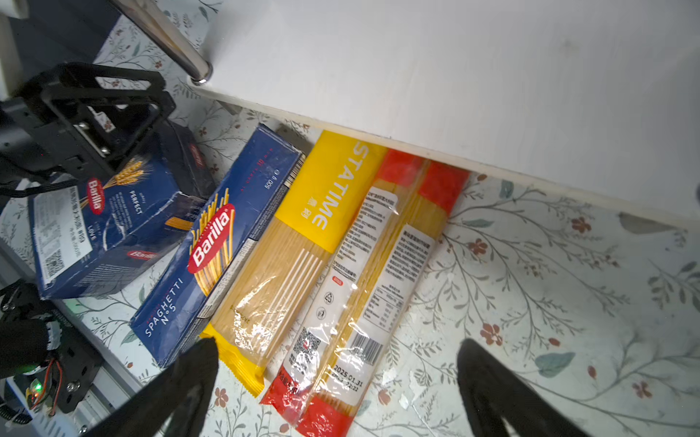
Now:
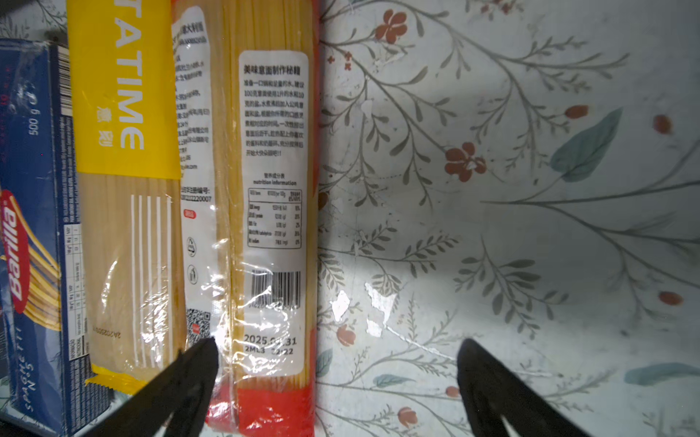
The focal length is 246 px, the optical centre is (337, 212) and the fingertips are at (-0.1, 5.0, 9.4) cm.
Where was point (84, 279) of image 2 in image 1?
[238, 273]
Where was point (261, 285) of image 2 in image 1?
[359, 341]
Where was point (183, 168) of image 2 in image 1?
[344, 254]
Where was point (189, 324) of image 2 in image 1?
[302, 340]
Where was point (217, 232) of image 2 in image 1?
[349, 299]
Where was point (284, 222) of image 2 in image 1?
[388, 315]
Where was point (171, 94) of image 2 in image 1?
[353, 214]
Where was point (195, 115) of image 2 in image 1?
[367, 236]
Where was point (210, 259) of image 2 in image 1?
[337, 311]
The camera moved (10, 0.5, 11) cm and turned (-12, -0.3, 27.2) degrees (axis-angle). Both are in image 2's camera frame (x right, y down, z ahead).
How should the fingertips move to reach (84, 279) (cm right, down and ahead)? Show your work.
Same point in image 1: (238, 273)
Lens distortion: small
Corrected for the turn = (238, 273) rotated by (12, 0.3, -27.2) degrees = (269, 258)
Parallax in x = 269 - 84 = 185 px
Pixels from centre = 269 - 337 = -68 px
Depth = (focal length · move right - pixels from centre · move ahead) / parallax = (246 · 10 - (-68) · 11) / 185 = (2460 - (-748)) / 185 = 3208 / 185 = 17.3 cm
Right of the camera ≈ -17.9 cm
Down from the camera ≈ 4.5 cm
From the fingertips = (right, down, depth) - fingertips = (-17.9, 4.5, 17.3) - (-0.1, 5.0, 9.4) = (-17.8, -0.5, 7.9) cm
Between the fingers? no
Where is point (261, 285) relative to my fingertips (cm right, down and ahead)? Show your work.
Same point in image 1: (359, 341)
Lens distortion: small
Corrected for the turn = (359, 341) rotated by (12, 0.3, -27.2) degrees = (400, 261)
Parallax in x = 400 - 261 = 139 px
Pixels from centre = 400 - 337 = 63 px
Depth = (focal length · move right - pixels from centre · move ahead) / parallax = (246 · 10 - 63 · 11) / 139 = (2460 - 693) / 139 = 1767 / 139 = 12.7 cm
Right of the camera ≈ -3.9 cm
Down from the camera ≈ 3.5 cm
From the fingertips = (right, down, depth) - fingertips = (-3.9, 3.5, 12.7) - (-0.1, 5.0, 9.4) = (-3.8, -1.5, 3.3) cm
Between the fingers? no
